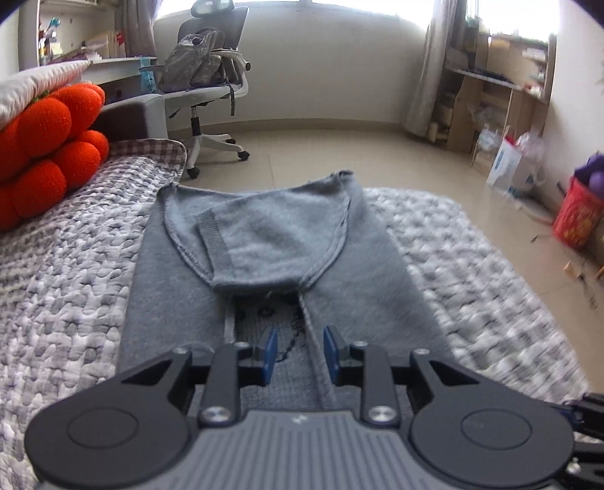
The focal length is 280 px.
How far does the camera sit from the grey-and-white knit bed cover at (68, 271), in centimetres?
Depth: 24.5 centimetres.
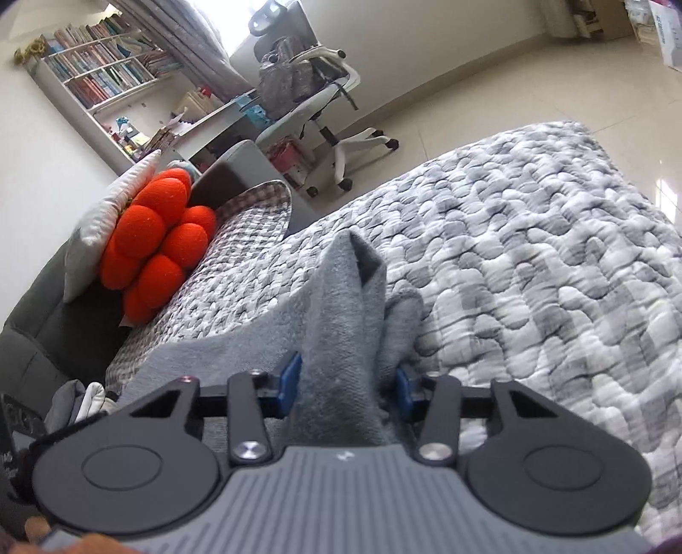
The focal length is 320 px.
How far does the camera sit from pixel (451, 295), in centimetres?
Depth: 17.0 centimetres.
